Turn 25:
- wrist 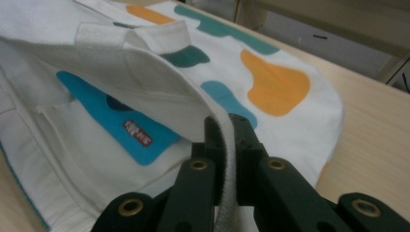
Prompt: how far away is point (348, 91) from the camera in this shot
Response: 39.0 centimeters.

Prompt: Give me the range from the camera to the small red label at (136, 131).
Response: 21.7 centimeters.

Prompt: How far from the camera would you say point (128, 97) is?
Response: 17.7 centimeters.

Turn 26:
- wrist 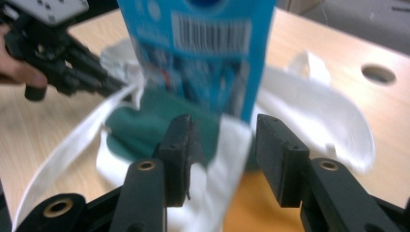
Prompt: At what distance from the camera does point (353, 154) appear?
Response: 25.2 centimeters.

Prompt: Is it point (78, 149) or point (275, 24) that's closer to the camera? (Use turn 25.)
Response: Point (78, 149).

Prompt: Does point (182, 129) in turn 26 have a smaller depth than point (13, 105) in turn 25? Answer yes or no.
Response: Yes.

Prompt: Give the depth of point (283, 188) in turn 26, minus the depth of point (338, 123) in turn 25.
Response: -19.1 centimeters.

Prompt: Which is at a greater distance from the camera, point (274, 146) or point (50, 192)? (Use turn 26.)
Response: Point (50, 192).

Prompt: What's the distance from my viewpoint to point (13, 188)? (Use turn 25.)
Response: 21.4 centimeters.

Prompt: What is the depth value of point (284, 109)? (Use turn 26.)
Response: 28.1 centimeters.

